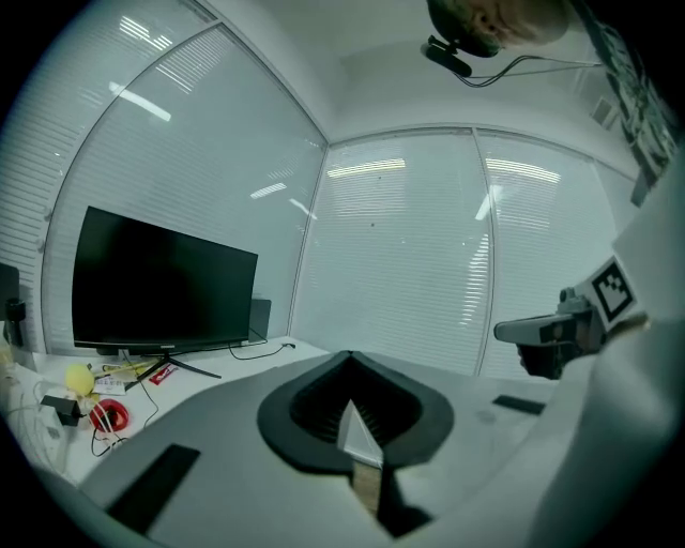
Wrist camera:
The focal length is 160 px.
closest to lens, the spot at (414, 297) or the spot at (347, 219) = spot at (414, 297)
Euclidean the spot at (385, 153)–the spot at (221, 279) (cm) = 128.2
the spot at (222, 225) distance to camera (cm) = 63.1
the spot at (221, 279)/the spot at (198, 283) farther from lens = spot at (221, 279)
more distant of the spot at (240, 333) / the spot at (385, 153) = spot at (385, 153)
straight-line distance the spot at (222, 225) to the spot at (414, 297) (cm) = 101.5
